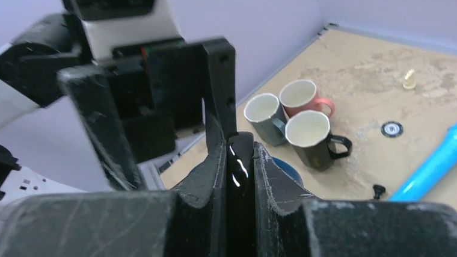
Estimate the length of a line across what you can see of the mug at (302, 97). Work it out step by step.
True size ≈ 9.3 cm
Endpoints: (279, 98), (323, 97)
Apparent size = √((323 - 279)² + (98 - 97)²) = 44 px
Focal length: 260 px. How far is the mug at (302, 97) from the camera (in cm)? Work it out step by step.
Distance = focal length × true size / apparent size = 260 × 9.3 / 44 = 55.0 cm
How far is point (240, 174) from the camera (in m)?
0.116
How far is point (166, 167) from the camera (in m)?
0.765
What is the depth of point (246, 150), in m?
0.127
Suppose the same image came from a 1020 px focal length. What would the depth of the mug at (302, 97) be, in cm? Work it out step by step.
Distance = focal length × true size / apparent size = 1020 × 9.3 / 44 = 215.6 cm
